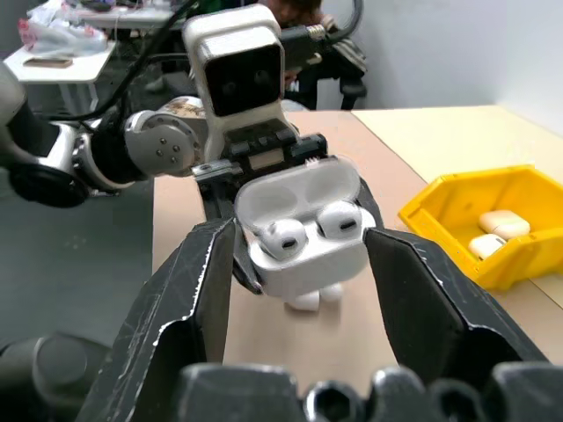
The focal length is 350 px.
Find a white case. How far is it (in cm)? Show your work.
Pixel: (296, 192)
Opposite edges: (288, 170), (328, 285)
Size in pixels = sqrt((328 - 288)^2 + (285 - 170)^2) = 122 px
True size ≈ 5.1 cm
Depth = focal length * true size / size in pixels = 350 * 5.1 / 122 = 14.6 cm
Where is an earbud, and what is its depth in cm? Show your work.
Pixel: (339, 220)
Opposite edges: (317, 220), (361, 220)
Size in pixels = 361 - 317 = 44 px
True size ≈ 1.8 cm
Depth = focal length * true size / size in pixels = 350 * 1.8 / 44 = 14.3 cm
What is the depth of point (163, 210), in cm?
41.3
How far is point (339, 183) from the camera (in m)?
0.143
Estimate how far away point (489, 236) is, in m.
0.374
